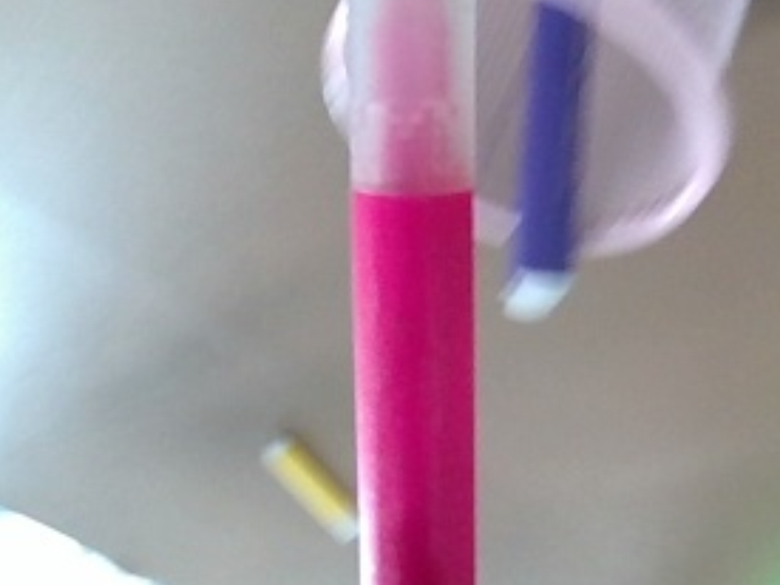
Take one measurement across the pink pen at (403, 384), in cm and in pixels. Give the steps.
Actual span: about 1.4 cm
Edge pixels: (357, 385), (471, 384)
Span in the image = sqrt((471 - 357)^2 + (385 - 384)^2) = 114 px
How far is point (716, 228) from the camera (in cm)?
39.8
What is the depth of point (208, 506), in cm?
92.9
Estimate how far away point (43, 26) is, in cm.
42.9
